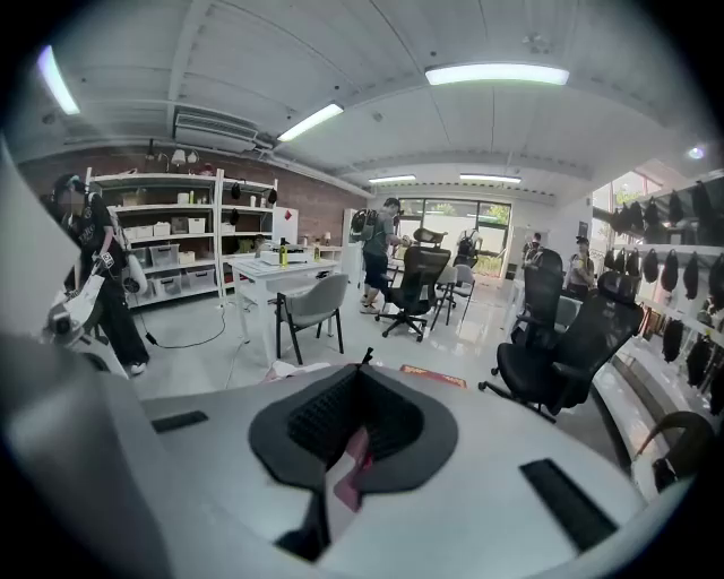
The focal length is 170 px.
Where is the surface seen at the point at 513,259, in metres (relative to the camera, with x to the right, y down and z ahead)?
(3.740, -0.570, 3.362)

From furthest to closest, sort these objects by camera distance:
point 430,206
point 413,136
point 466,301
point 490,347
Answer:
point 430,206
point 466,301
point 413,136
point 490,347

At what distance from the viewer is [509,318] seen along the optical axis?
6.571ft

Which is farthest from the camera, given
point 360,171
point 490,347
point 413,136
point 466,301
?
point 360,171

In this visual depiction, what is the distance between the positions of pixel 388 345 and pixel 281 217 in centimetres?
292.7

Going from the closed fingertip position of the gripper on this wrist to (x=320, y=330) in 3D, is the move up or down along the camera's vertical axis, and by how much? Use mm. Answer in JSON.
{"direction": "down", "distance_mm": 436}

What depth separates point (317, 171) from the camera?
352.5cm

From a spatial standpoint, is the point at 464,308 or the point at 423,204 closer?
the point at 464,308

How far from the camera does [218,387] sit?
0.914 metres

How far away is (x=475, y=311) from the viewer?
2.676m

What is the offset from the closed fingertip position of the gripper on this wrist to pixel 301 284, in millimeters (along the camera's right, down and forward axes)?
(-526, -38, 1375)

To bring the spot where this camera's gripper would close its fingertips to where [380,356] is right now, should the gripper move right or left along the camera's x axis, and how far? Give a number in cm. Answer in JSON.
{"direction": "right", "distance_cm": 19.0}

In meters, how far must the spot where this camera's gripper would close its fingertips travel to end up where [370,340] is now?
1.721

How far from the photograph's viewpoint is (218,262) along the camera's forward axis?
2.222 meters

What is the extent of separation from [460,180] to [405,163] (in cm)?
170.9

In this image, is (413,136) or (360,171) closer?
(413,136)

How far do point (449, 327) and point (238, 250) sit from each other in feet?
11.641

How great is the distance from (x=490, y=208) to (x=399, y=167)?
2.576m

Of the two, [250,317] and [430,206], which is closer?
[250,317]

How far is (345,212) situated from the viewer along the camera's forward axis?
16.652 feet

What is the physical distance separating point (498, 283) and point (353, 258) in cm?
412.6

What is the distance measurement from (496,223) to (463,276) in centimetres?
257.3

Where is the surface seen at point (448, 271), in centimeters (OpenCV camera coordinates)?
(116.2, -14.2, 211.6)

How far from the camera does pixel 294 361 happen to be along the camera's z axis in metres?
1.338

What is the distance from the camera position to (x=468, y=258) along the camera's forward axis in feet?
9.511

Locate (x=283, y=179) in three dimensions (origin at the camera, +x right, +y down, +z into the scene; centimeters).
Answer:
(-175.5, -234.4, 332.5)

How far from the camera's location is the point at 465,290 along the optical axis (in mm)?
2386
